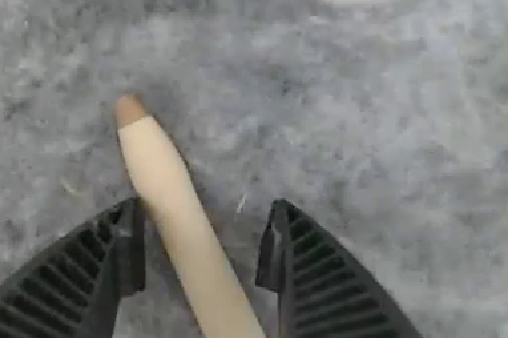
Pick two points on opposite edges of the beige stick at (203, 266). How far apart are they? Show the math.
Physical span ≈ 1.1 cm
Opposite edges: (179, 278), (226, 256)
Span in the image = √((226 - 179)² + (278 - 256)²) = 52 px
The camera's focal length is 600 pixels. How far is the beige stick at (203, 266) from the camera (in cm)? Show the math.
Depth = focal length · physical span / span in the image = 600 · 1.1 / 52 = 12.7 cm
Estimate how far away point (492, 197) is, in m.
0.125
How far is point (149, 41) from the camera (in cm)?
12.3
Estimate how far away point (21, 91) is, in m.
0.125
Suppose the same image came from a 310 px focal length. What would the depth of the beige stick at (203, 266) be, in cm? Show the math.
Depth = focal length · physical span / span in the image = 310 · 1.1 / 52 = 6.6 cm
